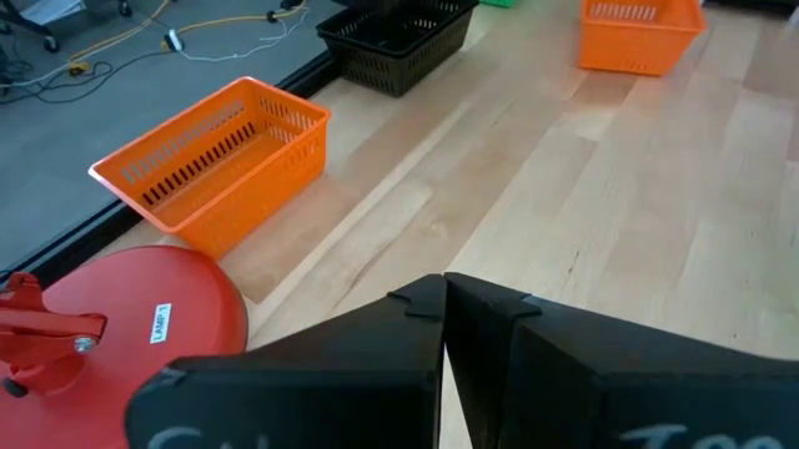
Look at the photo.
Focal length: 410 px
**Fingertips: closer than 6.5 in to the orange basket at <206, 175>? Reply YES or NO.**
NO.

